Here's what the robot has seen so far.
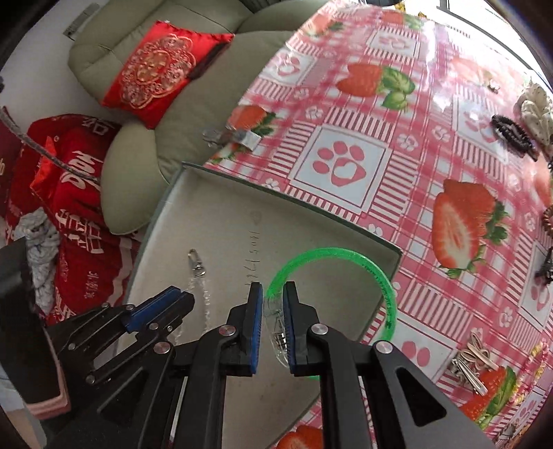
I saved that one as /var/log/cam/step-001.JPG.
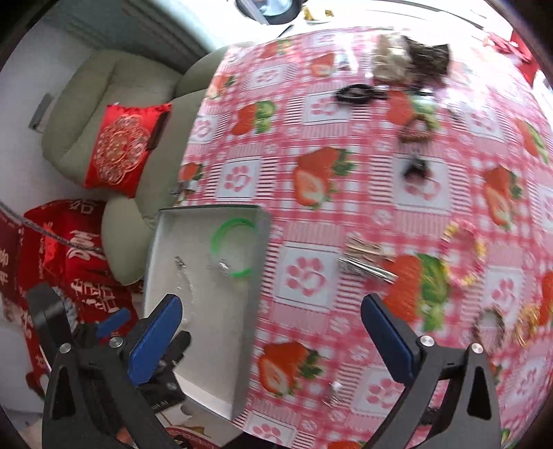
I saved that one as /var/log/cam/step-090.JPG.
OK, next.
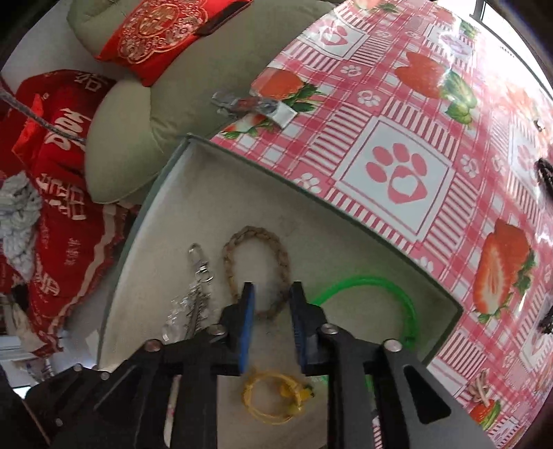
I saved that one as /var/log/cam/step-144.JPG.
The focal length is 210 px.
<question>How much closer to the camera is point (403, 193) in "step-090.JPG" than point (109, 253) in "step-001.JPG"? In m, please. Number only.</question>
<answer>0.487</answer>
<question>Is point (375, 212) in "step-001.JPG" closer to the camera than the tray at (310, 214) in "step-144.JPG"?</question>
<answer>No</answer>
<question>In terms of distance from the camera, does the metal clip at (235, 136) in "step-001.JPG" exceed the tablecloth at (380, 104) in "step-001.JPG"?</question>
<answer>Yes</answer>
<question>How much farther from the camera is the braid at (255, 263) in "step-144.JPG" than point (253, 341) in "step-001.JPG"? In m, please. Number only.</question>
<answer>0.066</answer>
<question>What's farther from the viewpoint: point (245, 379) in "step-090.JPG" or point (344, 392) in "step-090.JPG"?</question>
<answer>point (245, 379) in "step-090.JPG"</answer>
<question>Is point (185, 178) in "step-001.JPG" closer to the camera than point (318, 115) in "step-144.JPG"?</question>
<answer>No</answer>
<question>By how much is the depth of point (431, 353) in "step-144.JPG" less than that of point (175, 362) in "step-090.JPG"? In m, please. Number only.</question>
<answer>0.070</answer>
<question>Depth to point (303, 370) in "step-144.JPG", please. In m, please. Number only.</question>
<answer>0.068</answer>
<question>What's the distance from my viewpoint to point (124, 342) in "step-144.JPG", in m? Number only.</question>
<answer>0.178</answer>
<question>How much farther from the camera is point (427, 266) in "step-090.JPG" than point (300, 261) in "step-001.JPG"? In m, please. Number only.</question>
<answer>0.052</answer>
